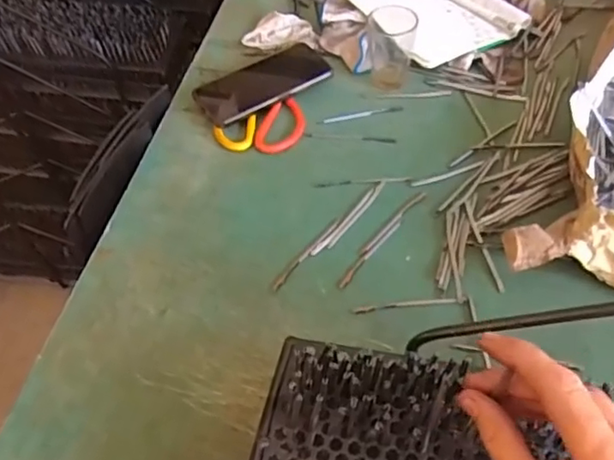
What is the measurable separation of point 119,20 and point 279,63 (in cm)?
46.7

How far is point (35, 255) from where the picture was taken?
4.298ft

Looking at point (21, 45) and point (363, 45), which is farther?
point (21, 45)

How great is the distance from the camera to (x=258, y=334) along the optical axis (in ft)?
1.722

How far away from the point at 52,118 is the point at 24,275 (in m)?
0.381

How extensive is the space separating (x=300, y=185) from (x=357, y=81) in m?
0.188

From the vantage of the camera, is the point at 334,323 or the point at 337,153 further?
the point at 337,153

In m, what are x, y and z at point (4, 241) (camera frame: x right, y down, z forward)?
(-0.654, 0.025, 1.279)

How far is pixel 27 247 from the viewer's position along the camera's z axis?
4.249ft

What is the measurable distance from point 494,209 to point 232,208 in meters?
0.267

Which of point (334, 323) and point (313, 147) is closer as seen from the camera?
point (334, 323)

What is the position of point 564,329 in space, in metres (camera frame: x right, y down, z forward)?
(0.227, 0.087, 0.521)

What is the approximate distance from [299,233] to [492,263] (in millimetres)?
187

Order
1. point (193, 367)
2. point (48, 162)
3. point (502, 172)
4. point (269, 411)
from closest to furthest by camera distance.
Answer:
point (269, 411) < point (193, 367) < point (502, 172) < point (48, 162)

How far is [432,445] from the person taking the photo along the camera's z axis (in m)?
0.365

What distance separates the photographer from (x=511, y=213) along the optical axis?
1.938 feet

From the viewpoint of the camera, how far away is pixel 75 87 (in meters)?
1.115

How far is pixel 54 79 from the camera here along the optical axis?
110.6cm

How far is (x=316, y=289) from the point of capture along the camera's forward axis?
55.1 cm

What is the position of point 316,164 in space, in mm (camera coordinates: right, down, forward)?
(10, -72, 652)

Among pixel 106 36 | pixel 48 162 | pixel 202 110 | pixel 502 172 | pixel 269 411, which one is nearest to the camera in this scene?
pixel 269 411

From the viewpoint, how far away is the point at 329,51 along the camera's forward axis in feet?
2.522

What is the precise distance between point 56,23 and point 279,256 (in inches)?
29.24
